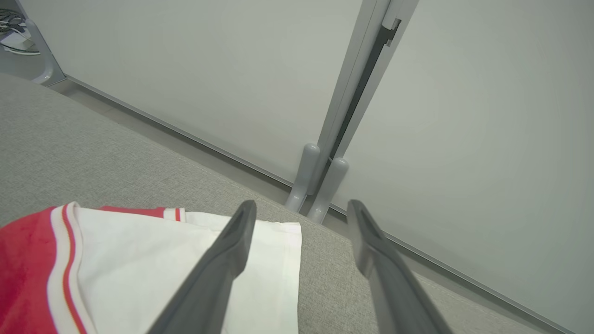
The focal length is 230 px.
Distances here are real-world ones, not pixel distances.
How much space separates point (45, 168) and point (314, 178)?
45.9 centimetres

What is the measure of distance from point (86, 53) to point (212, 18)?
21.20 inches

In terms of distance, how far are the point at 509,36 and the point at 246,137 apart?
0.51m

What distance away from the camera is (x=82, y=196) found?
21.6 centimetres

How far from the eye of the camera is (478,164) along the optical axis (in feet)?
1.23

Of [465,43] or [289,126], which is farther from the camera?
[289,126]

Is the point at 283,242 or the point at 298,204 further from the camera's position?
the point at 298,204

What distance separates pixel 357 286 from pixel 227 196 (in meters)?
0.17

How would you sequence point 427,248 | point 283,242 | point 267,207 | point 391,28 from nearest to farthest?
point 283,242
point 267,207
point 391,28
point 427,248

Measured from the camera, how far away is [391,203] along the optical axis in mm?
520

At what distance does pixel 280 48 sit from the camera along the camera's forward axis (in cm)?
40.0

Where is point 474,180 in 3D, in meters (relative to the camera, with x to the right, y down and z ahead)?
(0.310, -0.010, 0.396)

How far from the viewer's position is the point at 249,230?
89 millimetres

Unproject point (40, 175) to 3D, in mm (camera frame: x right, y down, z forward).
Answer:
(-259, -11, 221)

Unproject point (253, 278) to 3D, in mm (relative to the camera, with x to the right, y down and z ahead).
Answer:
(-38, 79, 198)

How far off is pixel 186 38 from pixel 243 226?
0.54 meters

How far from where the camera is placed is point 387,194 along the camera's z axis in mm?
508

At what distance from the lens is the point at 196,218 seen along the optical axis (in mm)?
223

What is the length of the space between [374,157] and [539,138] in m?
0.24

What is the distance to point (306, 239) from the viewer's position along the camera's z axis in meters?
0.25

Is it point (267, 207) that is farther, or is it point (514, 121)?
point (514, 121)

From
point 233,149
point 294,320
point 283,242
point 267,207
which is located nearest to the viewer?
point 294,320

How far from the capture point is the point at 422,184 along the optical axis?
0.45 metres
